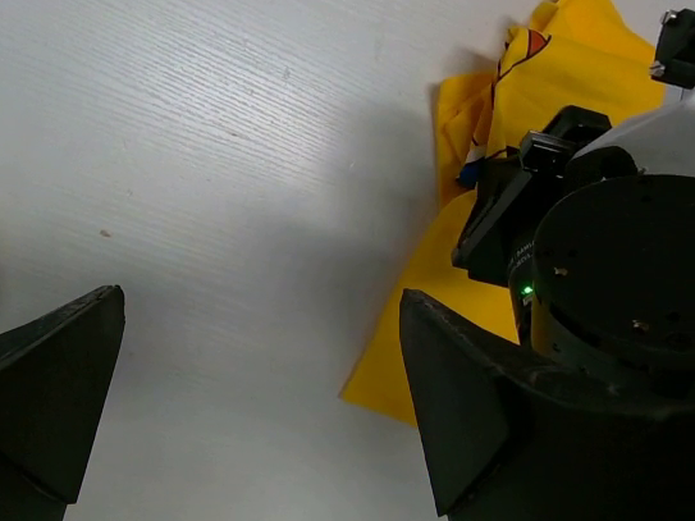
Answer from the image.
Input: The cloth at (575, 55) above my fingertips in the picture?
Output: Yes.
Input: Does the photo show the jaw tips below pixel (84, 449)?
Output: No.
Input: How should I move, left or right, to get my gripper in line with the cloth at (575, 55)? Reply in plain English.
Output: For alignment with the cloth, the direction of travel is right.
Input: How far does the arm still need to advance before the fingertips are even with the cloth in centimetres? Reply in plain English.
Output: The gripper's remaining advance to be level with the cloth is 19.5 centimeters.
